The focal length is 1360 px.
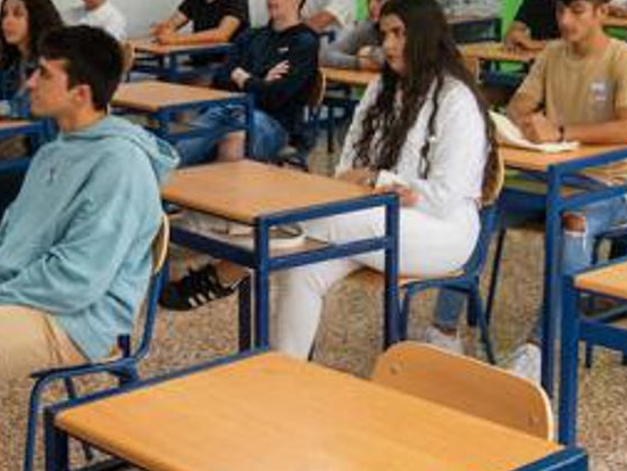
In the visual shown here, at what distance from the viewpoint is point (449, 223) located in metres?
3.62

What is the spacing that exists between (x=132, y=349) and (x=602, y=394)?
1.35 meters

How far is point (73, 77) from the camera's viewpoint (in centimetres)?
289

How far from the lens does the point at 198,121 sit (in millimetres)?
5442

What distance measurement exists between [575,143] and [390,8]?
0.72 metres

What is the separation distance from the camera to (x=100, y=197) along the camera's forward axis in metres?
2.82

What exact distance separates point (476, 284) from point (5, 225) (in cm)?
139

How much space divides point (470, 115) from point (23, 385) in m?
1.48

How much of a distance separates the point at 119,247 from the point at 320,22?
15.8 ft

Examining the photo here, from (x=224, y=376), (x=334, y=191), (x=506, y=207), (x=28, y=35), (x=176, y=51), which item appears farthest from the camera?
(x=176, y=51)

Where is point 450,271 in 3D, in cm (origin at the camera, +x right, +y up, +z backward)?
(36, -9, -368)

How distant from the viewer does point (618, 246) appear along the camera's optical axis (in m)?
4.60

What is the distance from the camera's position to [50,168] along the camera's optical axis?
9.65 ft

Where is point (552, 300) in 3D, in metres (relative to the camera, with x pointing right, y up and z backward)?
(0.65, -0.17, -3.77)

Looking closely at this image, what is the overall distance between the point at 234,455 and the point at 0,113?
10.3ft

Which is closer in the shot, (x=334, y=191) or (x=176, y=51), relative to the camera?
(x=334, y=191)

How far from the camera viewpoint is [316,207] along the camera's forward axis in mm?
3156

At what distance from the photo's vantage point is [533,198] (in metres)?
3.87

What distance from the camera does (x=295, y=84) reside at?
5715 millimetres

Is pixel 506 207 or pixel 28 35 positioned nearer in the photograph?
pixel 506 207

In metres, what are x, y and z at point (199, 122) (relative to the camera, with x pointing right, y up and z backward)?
(-0.46, 0.45, -5.42)

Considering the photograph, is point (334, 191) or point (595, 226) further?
point (595, 226)

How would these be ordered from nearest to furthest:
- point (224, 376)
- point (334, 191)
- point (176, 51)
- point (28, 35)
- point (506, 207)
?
1. point (224, 376)
2. point (334, 191)
3. point (506, 207)
4. point (28, 35)
5. point (176, 51)
